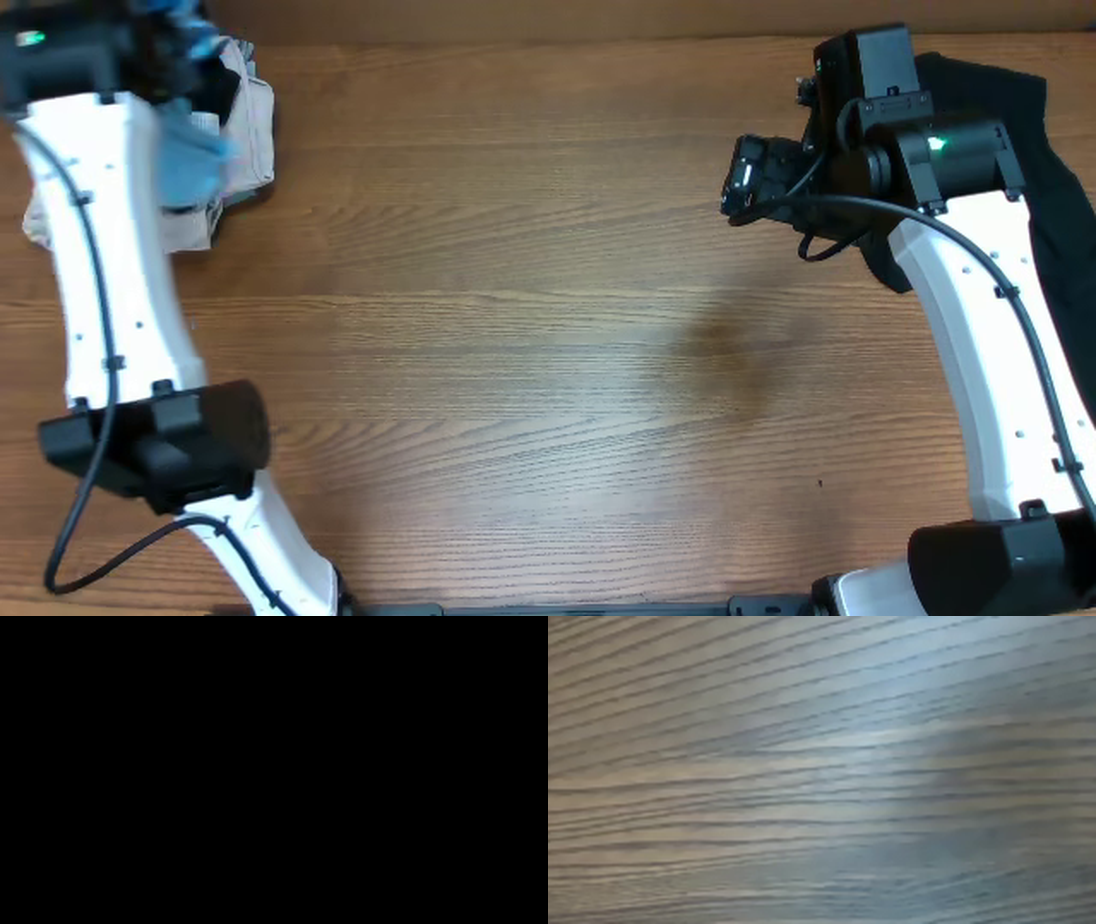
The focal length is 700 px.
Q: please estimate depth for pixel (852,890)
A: 34.8 cm
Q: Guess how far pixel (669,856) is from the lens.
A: 36.7 cm
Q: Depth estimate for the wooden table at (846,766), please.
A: 33.9 cm
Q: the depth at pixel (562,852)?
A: 38.0 cm
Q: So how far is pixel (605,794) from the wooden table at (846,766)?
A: 13.1 cm
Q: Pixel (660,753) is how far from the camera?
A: 36.0 cm
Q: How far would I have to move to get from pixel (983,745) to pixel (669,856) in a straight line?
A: 17.0 cm
